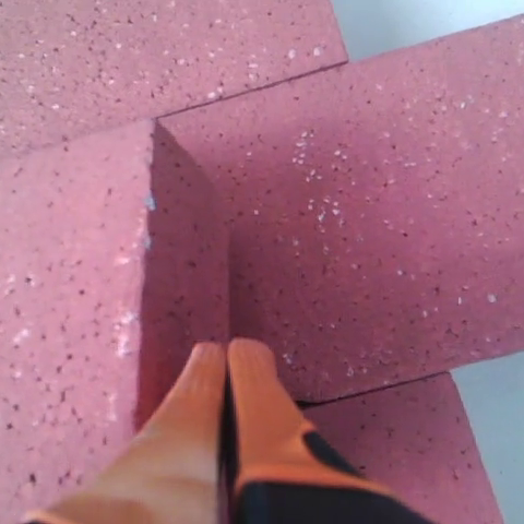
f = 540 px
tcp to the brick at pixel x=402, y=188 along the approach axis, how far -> 9.1 centimetres
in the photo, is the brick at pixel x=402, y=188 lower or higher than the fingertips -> Higher
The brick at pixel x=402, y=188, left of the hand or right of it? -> Right
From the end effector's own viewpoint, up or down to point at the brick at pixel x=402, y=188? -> Up
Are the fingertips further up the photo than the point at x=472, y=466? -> Yes
